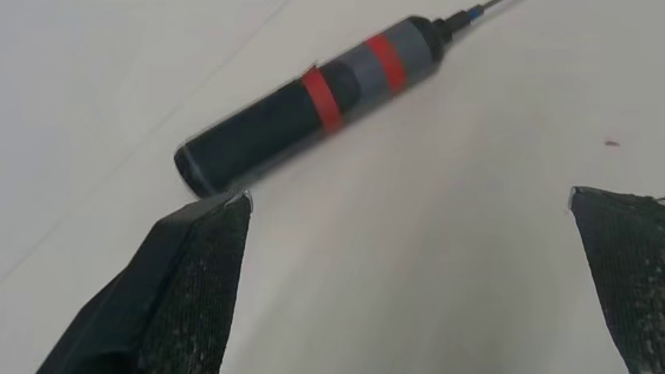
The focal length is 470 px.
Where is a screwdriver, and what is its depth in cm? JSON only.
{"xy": [227, 156], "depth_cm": 22.5}
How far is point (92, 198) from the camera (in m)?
0.263
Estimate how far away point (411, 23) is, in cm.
25.3
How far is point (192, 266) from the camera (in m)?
0.070
